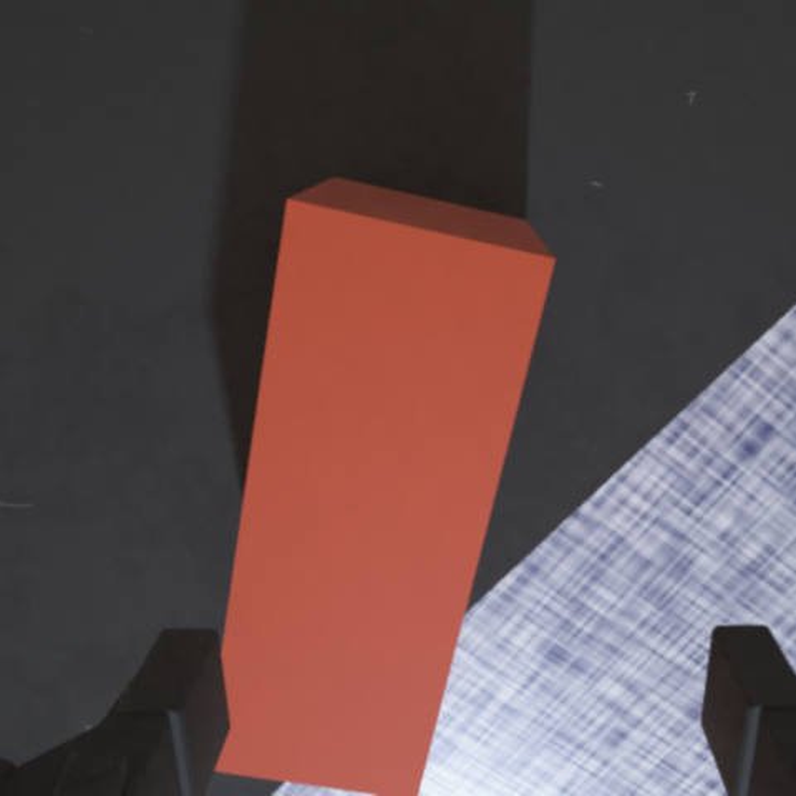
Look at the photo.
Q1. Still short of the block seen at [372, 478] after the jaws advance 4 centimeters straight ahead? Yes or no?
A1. no

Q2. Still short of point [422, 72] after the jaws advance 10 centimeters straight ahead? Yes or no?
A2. no

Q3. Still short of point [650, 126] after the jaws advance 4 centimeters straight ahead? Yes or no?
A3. yes

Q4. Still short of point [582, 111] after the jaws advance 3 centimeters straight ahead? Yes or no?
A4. yes

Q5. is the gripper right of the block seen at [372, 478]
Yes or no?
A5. yes

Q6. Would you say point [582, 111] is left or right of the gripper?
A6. right

